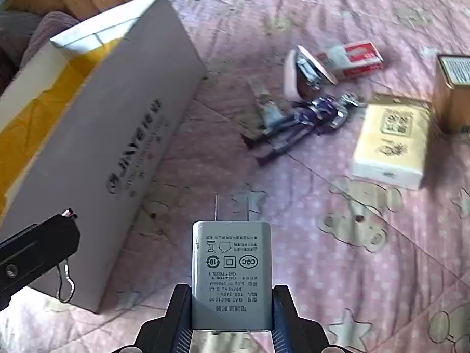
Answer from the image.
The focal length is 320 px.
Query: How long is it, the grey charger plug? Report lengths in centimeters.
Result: 4.1 centimeters
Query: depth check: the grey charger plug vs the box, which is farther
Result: the box
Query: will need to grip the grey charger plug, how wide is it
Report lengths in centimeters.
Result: 2.9 centimeters
